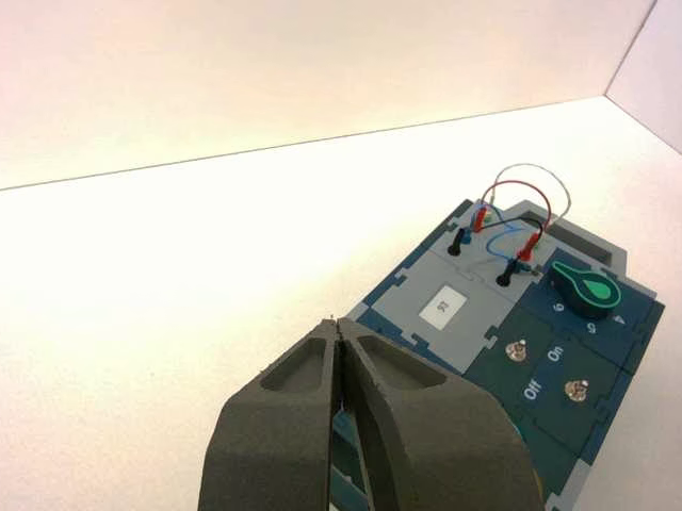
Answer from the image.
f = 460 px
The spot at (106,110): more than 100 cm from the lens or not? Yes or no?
No.
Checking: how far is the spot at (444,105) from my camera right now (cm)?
Estimated at 78.0 cm.
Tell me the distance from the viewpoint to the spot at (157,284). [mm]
About 527 mm from the camera.
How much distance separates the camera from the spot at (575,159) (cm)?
Depth: 76.2 cm.
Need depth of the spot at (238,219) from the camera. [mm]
I'd estimate 606 mm.
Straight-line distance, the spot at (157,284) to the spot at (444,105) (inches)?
It's about 21.3 in.
